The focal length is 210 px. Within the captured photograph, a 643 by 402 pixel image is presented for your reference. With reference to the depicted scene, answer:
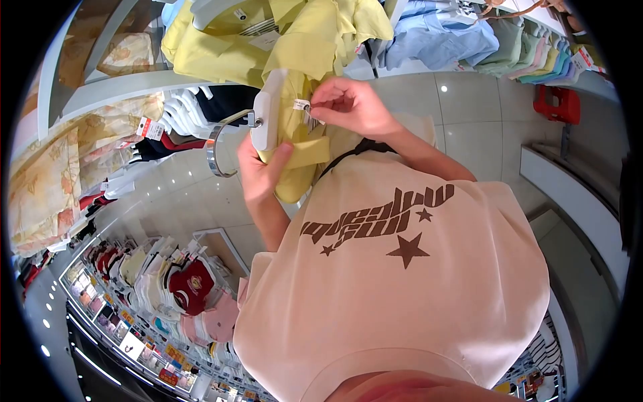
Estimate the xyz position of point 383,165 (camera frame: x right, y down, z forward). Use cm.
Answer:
(10.3, -6.7, 33.8)

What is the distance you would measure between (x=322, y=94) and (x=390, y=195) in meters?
0.182

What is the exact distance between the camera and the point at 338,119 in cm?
27.5

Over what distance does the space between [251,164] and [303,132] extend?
116 mm

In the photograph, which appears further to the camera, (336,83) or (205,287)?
(205,287)

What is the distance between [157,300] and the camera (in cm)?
123.5

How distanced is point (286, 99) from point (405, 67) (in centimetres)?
126.4

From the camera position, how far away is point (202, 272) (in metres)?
1.609

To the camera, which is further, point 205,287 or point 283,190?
point 205,287

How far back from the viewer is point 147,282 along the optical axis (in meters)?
1.203

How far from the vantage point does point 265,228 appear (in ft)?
1.268

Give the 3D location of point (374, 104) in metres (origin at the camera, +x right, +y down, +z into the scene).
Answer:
(0.074, -0.145, 0.265)

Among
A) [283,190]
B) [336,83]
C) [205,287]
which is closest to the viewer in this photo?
[336,83]

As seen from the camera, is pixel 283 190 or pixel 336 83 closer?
pixel 336 83

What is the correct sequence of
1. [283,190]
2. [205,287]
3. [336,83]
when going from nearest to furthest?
[336,83], [283,190], [205,287]

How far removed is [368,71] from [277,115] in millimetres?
1240

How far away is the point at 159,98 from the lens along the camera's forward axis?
1.104 ft

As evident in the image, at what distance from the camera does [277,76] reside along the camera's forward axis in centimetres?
20.6

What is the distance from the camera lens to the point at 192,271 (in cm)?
152.6

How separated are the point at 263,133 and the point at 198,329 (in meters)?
2.244

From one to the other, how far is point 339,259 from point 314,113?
207mm

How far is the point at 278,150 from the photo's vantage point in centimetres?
25.8

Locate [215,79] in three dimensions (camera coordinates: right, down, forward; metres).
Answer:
(-0.319, -0.372, 0.465)
